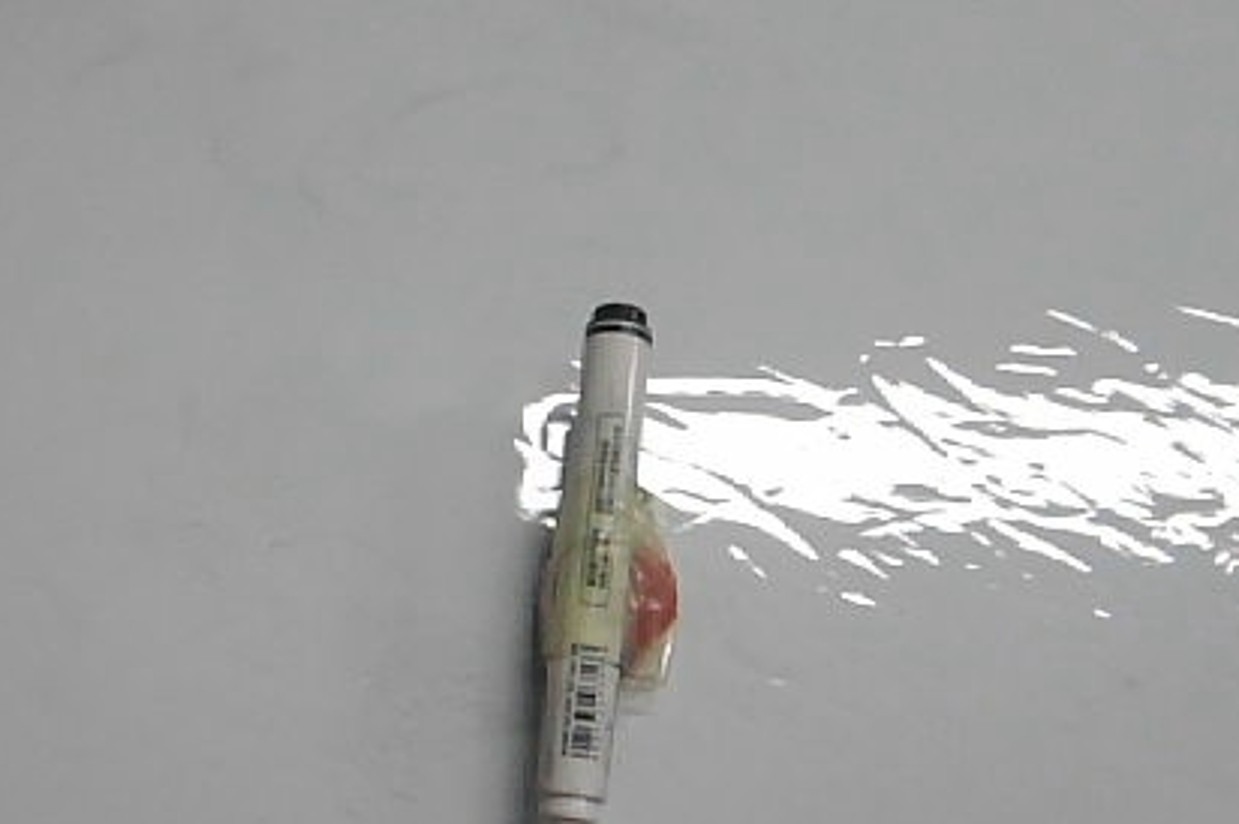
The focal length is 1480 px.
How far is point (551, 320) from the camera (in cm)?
37.3
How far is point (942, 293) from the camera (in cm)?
37.9
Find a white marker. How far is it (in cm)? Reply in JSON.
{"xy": [587, 572], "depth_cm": 31.7}
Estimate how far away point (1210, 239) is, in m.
0.388
